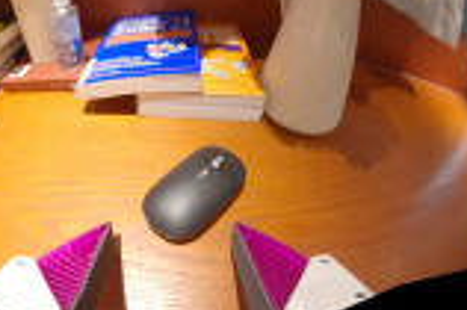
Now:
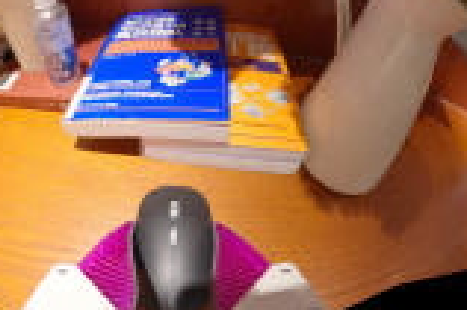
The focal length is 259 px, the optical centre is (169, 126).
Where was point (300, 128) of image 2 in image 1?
[258, 83]
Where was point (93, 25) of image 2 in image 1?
[91, 28]
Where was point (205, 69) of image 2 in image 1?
[182, 47]
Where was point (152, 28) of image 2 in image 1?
[140, 25]
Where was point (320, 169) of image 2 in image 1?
[280, 114]
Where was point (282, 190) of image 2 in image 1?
[250, 132]
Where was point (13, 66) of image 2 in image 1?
[25, 61]
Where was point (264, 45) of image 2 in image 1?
[229, 35]
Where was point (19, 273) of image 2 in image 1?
[35, 208]
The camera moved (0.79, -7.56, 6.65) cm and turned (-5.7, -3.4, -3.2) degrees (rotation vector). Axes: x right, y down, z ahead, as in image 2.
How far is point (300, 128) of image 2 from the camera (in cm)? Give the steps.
In image 1: (258, 83)
Lens distortion: too large to triangulate
Estimated depth ≈ 21.7 cm
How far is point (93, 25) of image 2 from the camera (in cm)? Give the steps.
In image 1: (91, 28)
Lens distortion: too large to triangulate
Estimated depth ≈ 37.1 cm
